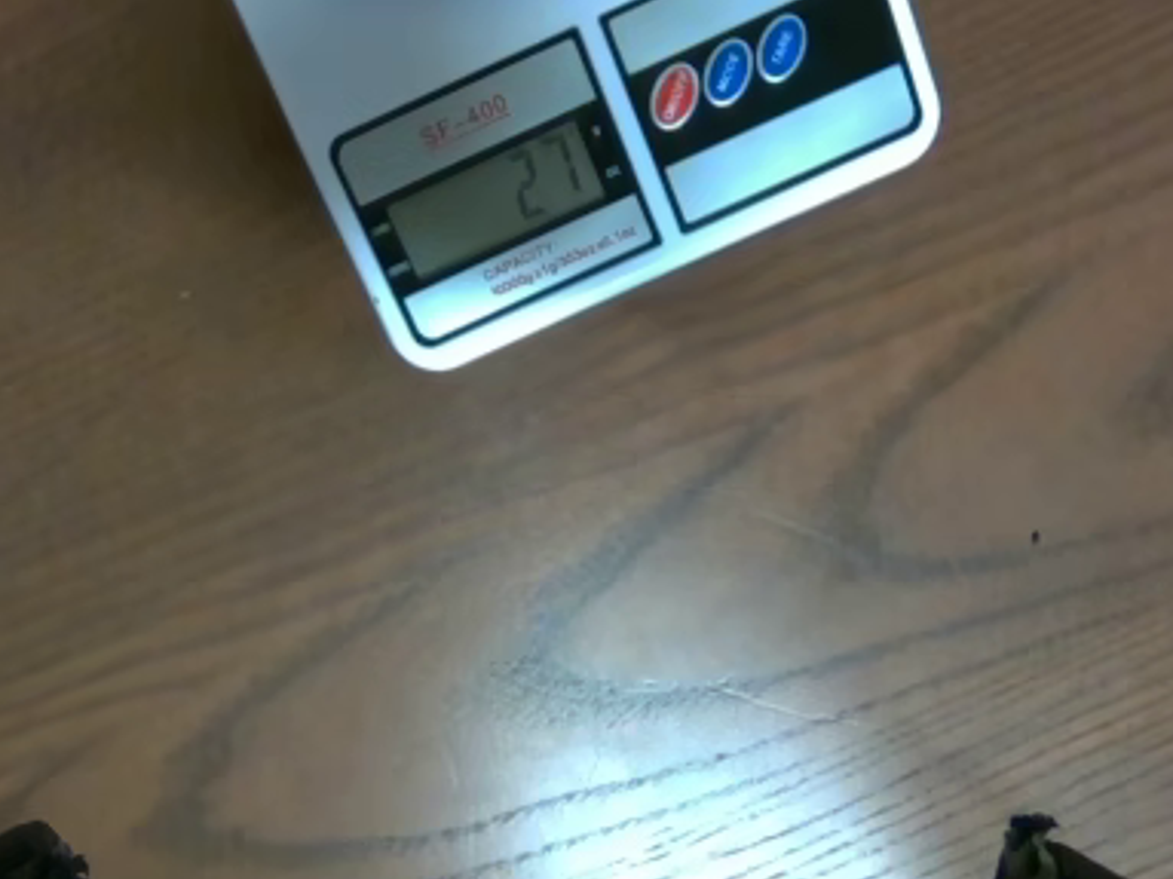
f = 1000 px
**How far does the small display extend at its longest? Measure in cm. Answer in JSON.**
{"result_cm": 5.0}

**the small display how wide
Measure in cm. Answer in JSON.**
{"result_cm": 1.9}

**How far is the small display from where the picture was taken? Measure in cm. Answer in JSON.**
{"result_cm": 24.8}

